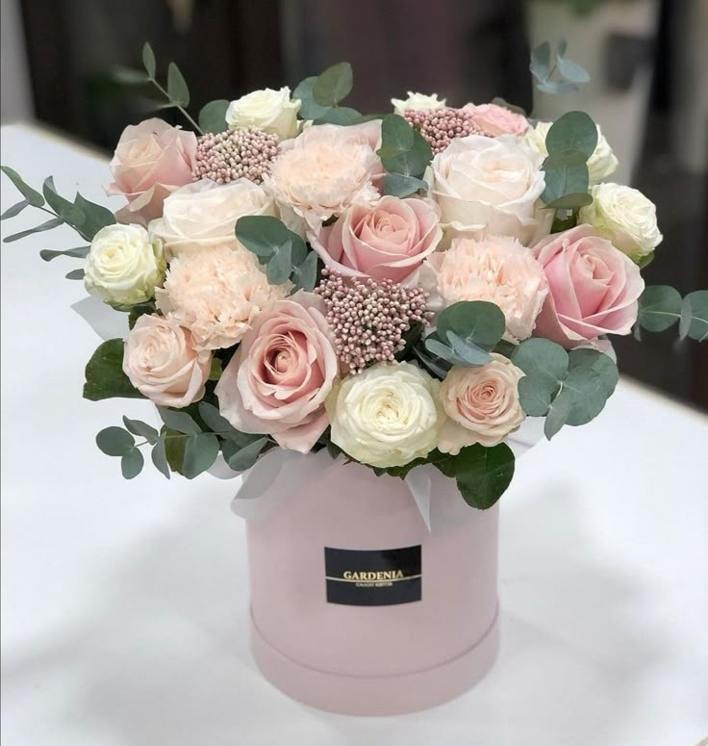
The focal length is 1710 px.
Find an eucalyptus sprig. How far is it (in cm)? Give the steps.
Pixel: (150, 77)
Opposite edges: (117, 67), (203, 131)
Size in the image = sqrt((203 - 117)^2 + (131 - 67)^2) = 107 px
Real size: about 7.7 cm
Depth = focal length * real size / size in the image = 1710 * 7.7 / 107 = 123.1 cm
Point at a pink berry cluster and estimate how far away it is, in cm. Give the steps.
Pixel: (369, 317)
Opposite edges: (315, 291), (426, 322)
Size in the image = sqrt((426 - 315)^2 + (322 - 291)^2) = 115 px
Real size: about 7.2 cm
Depth = focal length * real size / size in the image = 1710 * 7.2 / 115 = 107.1 cm
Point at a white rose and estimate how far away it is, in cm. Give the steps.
Pixel: (208, 214)
Opposite edges: (153, 235), (266, 192)
Size in the image = sqrt((266 - 153)^2 + (235 - 192)^2) = 121 px
Real size: about 7.9 cm
Depth = focal length * real size / size in the image = 1710 * 7.9 / 121 = 111.6 cm
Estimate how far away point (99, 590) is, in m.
1.447
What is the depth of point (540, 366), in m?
1.065
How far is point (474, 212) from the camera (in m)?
1.098
